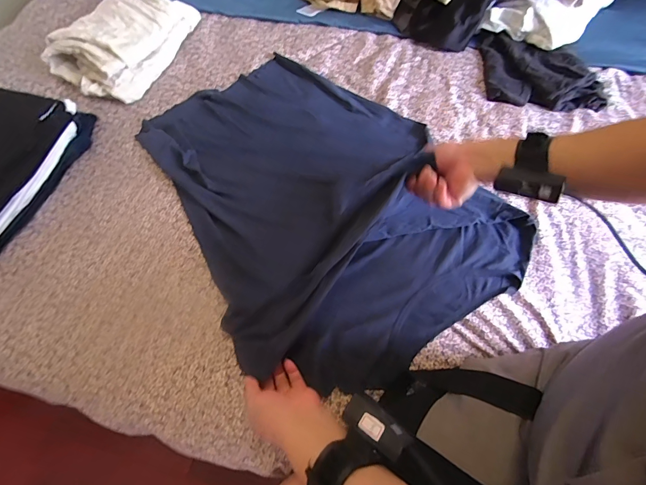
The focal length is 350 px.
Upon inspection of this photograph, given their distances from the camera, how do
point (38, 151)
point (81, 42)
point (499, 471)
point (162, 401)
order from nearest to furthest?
point (499, 471) < point (162, 401) < point (38, 151) < point (81, 42)

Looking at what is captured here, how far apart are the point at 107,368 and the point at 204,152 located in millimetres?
374

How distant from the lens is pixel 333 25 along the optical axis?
76.6 cm

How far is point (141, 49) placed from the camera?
2.311ft

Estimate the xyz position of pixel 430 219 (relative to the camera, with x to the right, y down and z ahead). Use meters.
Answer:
(0.177, -0.039, 0.569)

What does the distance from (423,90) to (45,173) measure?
2.323 ft

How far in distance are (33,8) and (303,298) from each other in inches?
38.96

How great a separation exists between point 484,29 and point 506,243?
46.9 cm

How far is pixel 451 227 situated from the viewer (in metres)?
0.562

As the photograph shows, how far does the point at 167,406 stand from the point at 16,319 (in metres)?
0.270

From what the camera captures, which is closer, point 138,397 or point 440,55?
point 138,397

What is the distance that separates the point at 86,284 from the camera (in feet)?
1.855

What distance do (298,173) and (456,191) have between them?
27.1cm

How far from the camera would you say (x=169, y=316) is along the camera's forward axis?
0.545 m

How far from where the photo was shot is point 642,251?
0.534m

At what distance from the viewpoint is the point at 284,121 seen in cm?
65.5

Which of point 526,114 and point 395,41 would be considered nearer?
point 526,114

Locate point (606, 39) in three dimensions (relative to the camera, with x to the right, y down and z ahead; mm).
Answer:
(579, -414, 669)

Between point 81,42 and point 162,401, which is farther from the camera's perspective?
point 81,42

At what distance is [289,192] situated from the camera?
0.604m

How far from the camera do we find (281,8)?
0.794 metres

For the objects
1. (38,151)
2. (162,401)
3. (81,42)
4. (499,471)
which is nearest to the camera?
(499,471)

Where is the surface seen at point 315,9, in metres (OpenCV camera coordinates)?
(-0.016, -0.535, 0.784)
